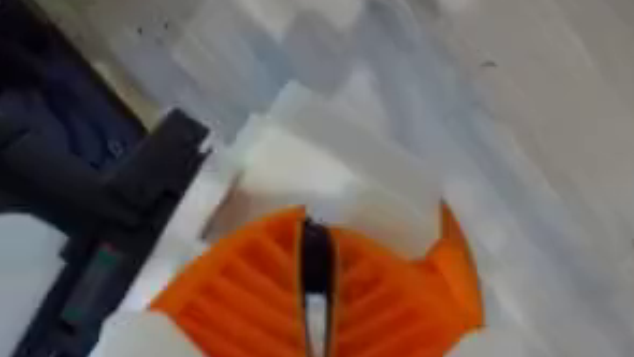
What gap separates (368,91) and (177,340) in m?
0.250

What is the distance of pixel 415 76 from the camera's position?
0.360 meters

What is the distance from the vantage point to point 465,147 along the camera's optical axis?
0.370m

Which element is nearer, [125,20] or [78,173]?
[78,173]

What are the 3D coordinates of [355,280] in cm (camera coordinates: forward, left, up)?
(15.6, -0.8, -2.0)

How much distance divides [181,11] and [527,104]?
16.5cm

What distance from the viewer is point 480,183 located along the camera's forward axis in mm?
376

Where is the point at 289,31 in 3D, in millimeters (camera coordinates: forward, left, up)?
(366, 13, 67)

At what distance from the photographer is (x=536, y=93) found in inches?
13.80

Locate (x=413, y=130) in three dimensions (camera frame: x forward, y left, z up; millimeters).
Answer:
(372, -45, 22)

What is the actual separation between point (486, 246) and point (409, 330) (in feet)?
0.841

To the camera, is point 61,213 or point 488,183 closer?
point 61,213

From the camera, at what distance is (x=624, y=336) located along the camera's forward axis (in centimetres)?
39.2

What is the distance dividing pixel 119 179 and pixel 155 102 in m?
0.200

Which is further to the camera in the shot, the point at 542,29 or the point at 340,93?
the point at 340,93

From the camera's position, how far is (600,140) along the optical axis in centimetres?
35.2

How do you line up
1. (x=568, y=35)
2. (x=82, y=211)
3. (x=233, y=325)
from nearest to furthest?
1. (x=233, y=325)
2. (x=82, y=211)
3. (x=568, y=35)

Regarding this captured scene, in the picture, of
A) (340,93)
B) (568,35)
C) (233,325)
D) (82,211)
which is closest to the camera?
(233,325)

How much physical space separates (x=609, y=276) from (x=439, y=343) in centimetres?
27.0

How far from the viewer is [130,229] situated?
20.0 cm

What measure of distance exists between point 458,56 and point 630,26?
0.070 meters

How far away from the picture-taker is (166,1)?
375 mm

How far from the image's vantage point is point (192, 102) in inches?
15.54
